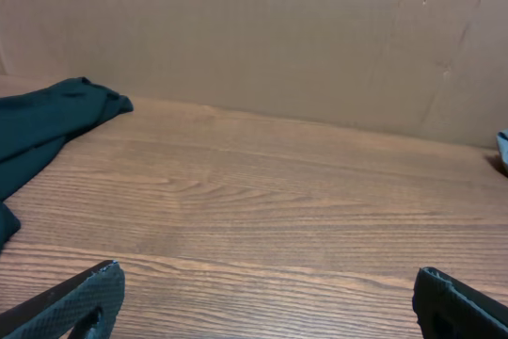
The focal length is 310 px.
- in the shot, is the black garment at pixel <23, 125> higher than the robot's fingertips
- Yes
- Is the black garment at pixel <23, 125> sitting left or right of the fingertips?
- Left
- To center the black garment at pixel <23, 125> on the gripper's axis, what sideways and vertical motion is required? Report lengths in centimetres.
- Left: 31.1 cm, down: 4.5 cm
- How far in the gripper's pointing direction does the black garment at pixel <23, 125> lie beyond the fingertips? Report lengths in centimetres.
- 29.5 cm
